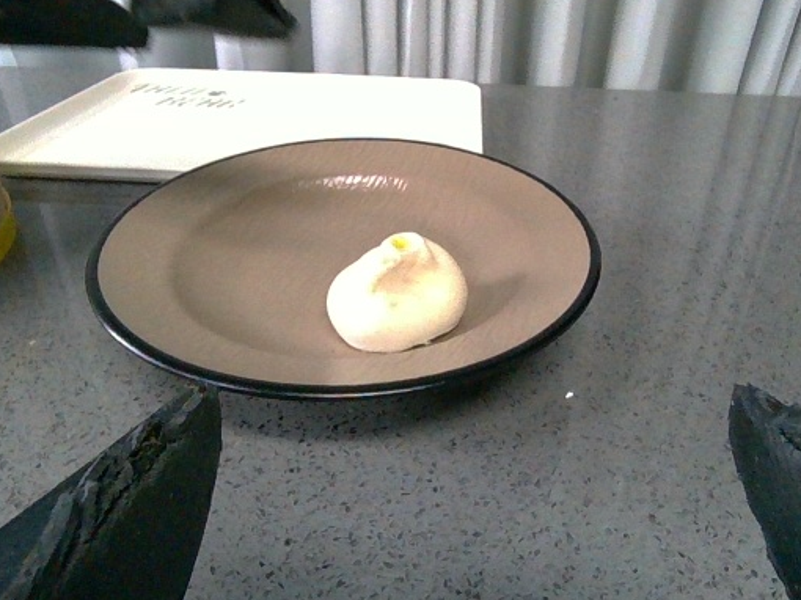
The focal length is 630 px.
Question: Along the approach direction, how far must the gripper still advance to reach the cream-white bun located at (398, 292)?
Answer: 0.124 meters

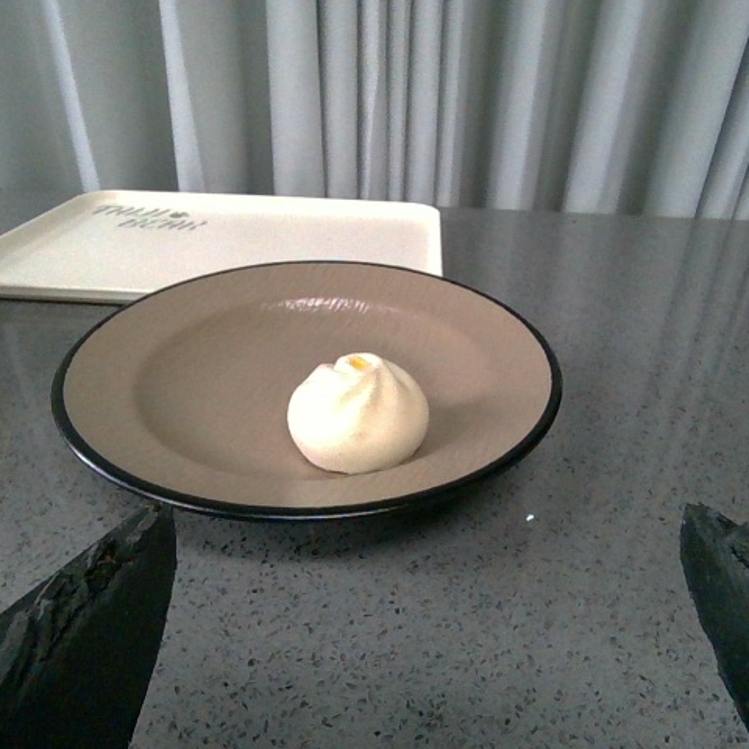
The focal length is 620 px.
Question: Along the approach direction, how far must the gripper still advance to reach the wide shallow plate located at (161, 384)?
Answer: 0.185 meters

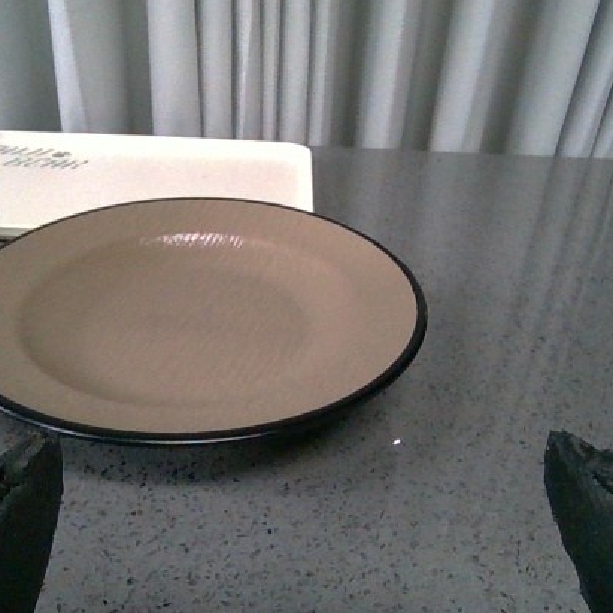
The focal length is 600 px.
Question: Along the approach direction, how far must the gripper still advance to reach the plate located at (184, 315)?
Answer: 0.210 meters

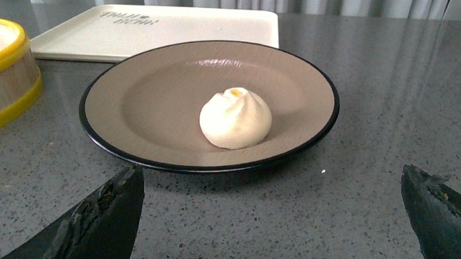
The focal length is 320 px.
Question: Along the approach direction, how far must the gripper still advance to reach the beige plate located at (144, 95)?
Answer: 0.204 meters

